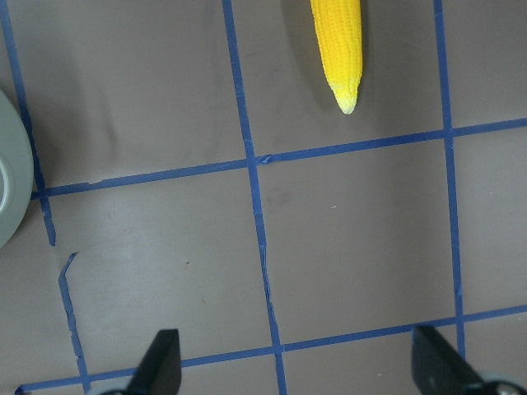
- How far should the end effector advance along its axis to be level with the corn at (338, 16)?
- It's 255 millimeters.
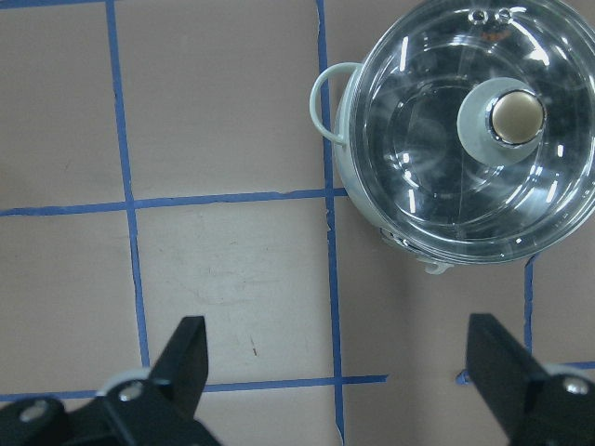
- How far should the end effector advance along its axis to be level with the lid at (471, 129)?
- It's 202 millimeters.
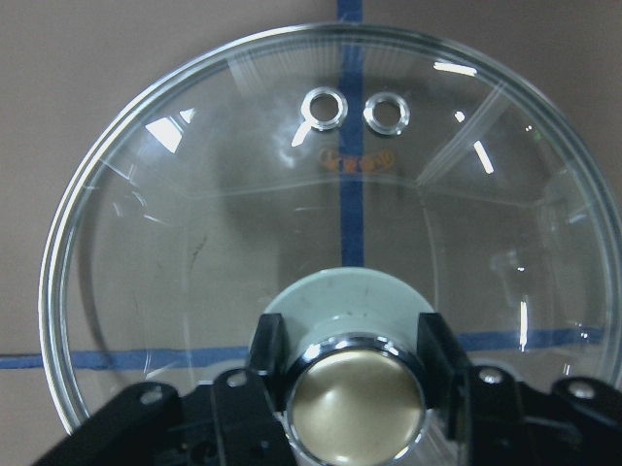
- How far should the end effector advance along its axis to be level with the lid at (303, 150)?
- It's 68 millimeters.
